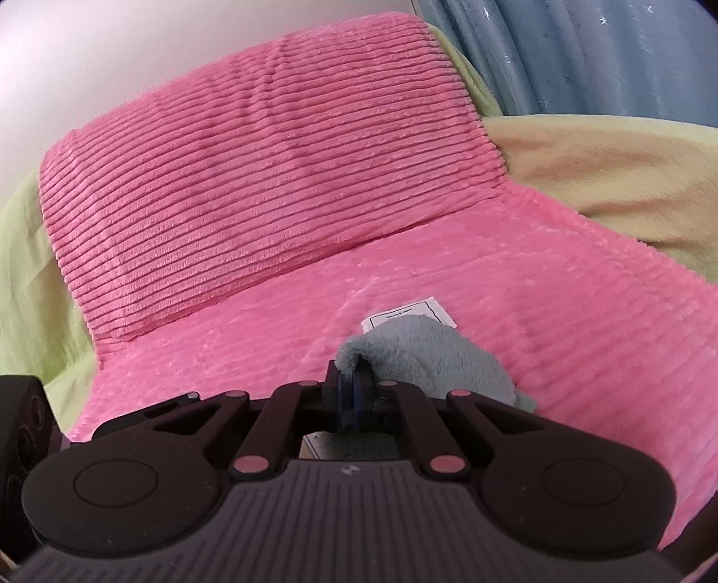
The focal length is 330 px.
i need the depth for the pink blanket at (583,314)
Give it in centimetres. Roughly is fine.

23

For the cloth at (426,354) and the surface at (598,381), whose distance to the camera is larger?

surface at (598,381)

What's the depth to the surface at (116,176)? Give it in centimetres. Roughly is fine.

43

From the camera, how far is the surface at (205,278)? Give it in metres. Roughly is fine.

0.49

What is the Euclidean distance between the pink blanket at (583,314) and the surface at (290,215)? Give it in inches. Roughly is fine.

16

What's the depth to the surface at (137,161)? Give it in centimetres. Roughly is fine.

43

